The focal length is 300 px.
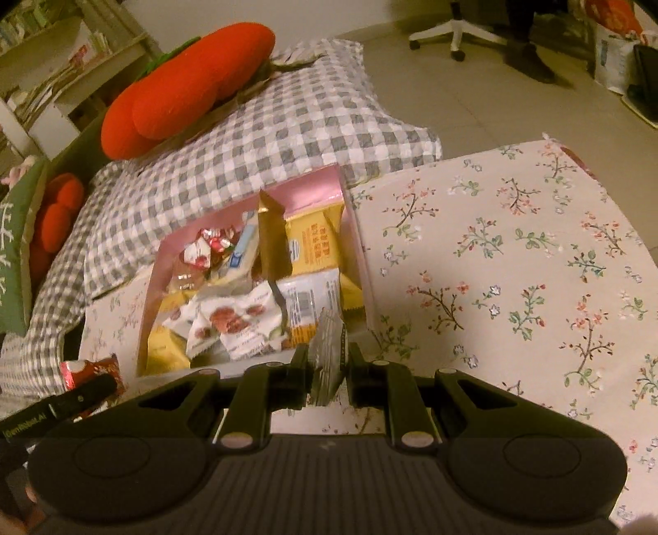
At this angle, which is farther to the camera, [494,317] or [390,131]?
[390,131]

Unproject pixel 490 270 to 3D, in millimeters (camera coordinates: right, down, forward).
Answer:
(145, -8, 241)

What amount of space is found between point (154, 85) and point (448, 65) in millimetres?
1360

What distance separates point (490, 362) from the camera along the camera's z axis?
0.671 ft

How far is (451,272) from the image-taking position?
254mm

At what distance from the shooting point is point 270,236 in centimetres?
26.6

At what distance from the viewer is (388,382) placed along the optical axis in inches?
3.25

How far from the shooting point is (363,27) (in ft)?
5.053

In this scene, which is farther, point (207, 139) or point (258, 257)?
point (207, 139)

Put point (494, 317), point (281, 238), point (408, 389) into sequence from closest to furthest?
1. point (408, 389)
2. point (494, 317)
3. point (281, 238)

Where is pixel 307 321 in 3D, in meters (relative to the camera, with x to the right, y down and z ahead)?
(-0.014, 0.033, 0.238)

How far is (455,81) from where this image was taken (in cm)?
101.8

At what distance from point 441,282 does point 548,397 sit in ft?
0.447

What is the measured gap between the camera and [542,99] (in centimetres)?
80.2

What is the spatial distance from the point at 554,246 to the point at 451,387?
9.59 inches

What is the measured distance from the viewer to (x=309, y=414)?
232mm

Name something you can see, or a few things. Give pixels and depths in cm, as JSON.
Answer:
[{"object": "thin silver packet", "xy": [327, 350], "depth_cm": 12.4}, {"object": "pink box", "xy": [313, 185], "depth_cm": 33.4}, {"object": "floral cloth", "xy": [514, 255], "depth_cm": 24.0}, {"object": "checked cushion", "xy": [288, 124], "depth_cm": 35.0}]

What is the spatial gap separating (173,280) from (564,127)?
1.181m
